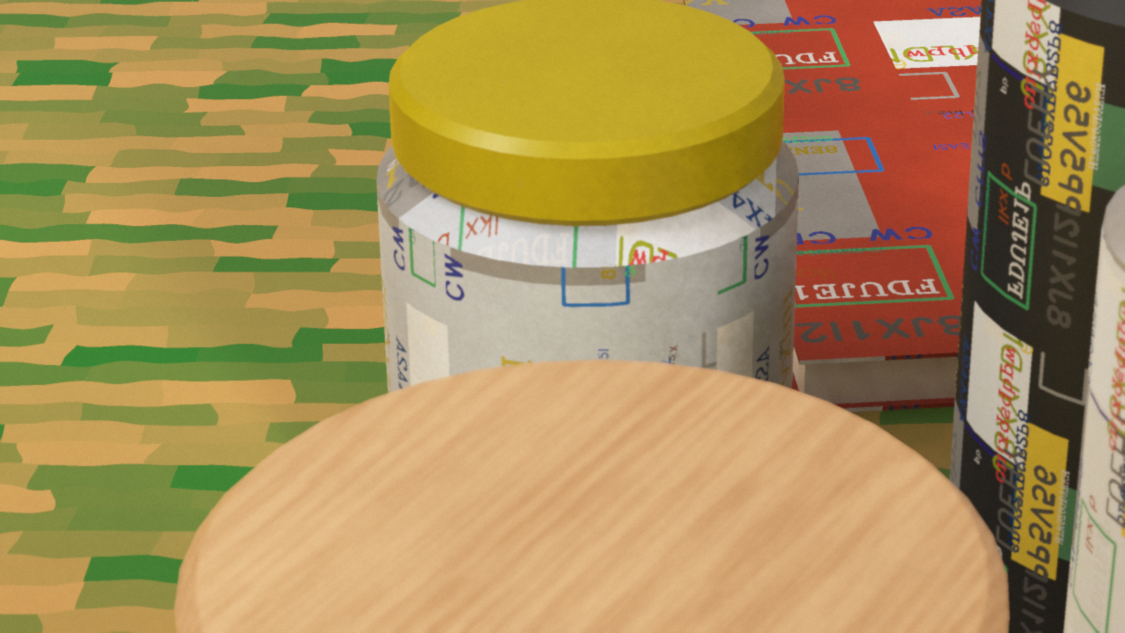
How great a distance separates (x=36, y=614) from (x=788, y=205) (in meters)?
0.158

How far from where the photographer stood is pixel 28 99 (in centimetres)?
68.4

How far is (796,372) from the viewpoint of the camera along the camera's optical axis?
0.545m

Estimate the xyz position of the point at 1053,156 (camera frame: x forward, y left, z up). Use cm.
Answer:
(39.5, -7.5, 2.4)

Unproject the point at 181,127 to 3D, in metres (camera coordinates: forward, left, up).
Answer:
(0.667, 0.098, 0.049)

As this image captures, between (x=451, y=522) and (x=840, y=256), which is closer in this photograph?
(x=451, y=522)

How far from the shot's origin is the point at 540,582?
237 mm

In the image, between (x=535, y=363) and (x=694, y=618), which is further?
(x=535, y=363)

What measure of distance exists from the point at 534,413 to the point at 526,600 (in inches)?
1.29

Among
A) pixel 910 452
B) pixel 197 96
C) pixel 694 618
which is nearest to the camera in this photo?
pixel 694 618

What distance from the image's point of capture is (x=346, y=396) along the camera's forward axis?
1.790ft

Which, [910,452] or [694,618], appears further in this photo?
[910,452]

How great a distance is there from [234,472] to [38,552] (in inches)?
1.74

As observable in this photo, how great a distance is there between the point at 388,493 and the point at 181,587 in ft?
0.074

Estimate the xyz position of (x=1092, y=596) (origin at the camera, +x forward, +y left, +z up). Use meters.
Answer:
(0.335, -0.068, -0.036)

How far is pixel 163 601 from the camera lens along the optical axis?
0.481 meters

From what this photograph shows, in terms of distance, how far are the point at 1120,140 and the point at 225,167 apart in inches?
12.16

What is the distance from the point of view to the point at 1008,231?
16.12 inches

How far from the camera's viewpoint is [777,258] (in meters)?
0.443

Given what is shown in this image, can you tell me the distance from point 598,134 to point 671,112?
0.049ft

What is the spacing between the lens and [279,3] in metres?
0.742

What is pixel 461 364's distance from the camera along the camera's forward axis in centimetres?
43.9

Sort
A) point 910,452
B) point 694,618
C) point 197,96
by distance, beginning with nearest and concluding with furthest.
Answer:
1. point 694,618
2. point 910,452
3. point 197,96
